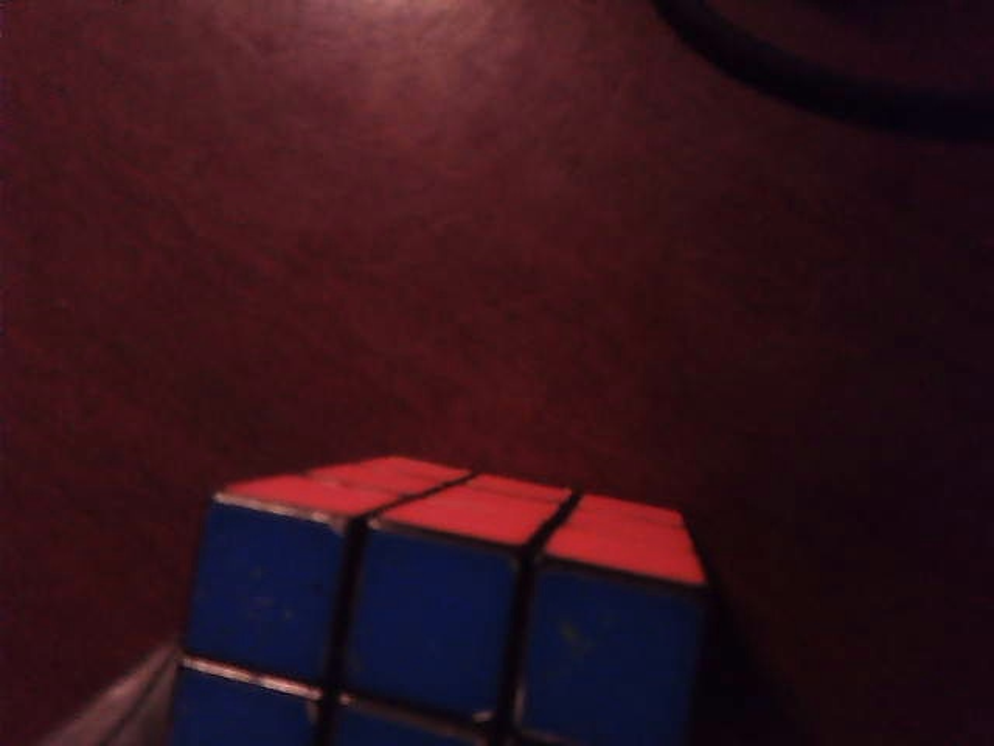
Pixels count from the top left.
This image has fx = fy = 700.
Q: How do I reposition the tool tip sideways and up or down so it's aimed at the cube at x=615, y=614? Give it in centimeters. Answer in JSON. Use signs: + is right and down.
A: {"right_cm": 2.0, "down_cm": -2.3}
